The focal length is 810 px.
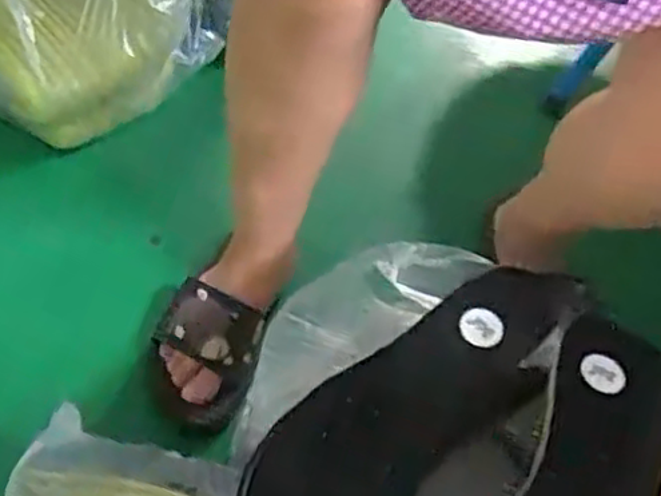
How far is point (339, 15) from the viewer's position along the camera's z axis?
20.36 inches

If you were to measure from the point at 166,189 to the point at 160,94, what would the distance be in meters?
0.149

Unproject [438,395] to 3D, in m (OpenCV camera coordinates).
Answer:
(0.068, 0.098, 0.589)

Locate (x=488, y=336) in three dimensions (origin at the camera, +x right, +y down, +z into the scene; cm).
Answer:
(10.2, 5.9, 60.0)

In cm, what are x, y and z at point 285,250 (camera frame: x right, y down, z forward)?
(-4.3, 0.2, 73.8)

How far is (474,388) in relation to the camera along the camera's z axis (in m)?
0.593

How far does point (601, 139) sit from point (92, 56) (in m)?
0.473

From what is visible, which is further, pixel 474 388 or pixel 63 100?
pixel 63 100

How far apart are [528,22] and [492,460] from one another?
0.282 meters

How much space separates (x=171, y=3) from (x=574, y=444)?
527 millimetres

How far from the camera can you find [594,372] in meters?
0.603

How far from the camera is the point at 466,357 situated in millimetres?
597

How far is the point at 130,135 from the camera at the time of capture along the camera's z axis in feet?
3.217

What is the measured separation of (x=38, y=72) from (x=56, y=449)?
0.371 meters

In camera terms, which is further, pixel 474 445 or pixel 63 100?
pixel 63 100

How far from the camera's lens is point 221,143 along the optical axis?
1.019 m

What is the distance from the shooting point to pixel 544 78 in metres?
0.990

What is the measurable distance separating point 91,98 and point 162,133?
19.0 cm

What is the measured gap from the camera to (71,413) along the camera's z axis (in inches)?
24.50

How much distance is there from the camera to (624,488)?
2.034 feet
